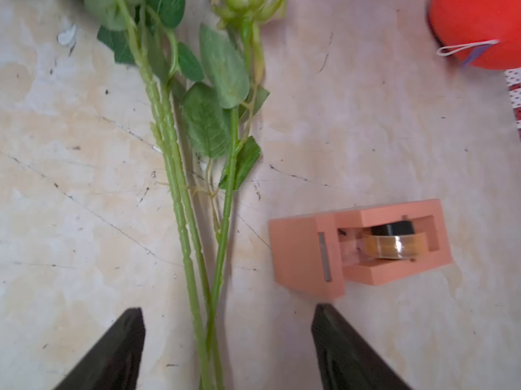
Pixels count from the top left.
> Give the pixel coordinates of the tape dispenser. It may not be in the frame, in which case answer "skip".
column 357, row 251
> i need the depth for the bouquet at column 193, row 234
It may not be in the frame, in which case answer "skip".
178 mm
